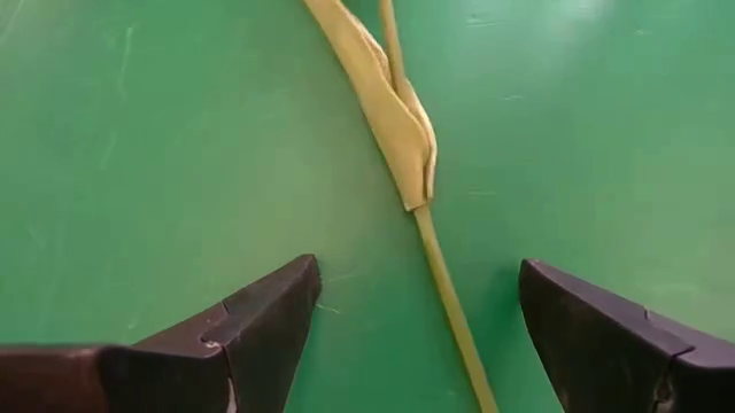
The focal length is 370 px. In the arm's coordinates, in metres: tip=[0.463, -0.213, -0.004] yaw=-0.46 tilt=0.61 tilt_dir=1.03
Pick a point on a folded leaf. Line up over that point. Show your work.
Folded leaf: at (395, 126)
Spot straight below the gripper: (405, 274)
Error right in the picture ≈ -0.003 m
Error up in the picture ≈ 0.041 m
Picture right, in the arm's axes = (cos(yaw), sin(yaw)) = (cos(-0.46), sin(-0.46)) = (0.896, -0.444)
Picture up, in the arm's axes = (-sin(yaw), cos(yaw)) = (0.444, 0.896)
Move = error right × picture right + error up × picture up = -0.003 × (0.896, -0.444) + 0.041 × (0.444, 0.896) = (0.016, 0.038) m
Goal = tip + move = (0.463, -0.213) + (0.016, 0.038) = (0.479, -0.175) m
Length of the move = √(0.016² + 0.038²) = 0.041 m
Already lined up (within 0.02 m)? 0.041 ≥ 0.02, so no
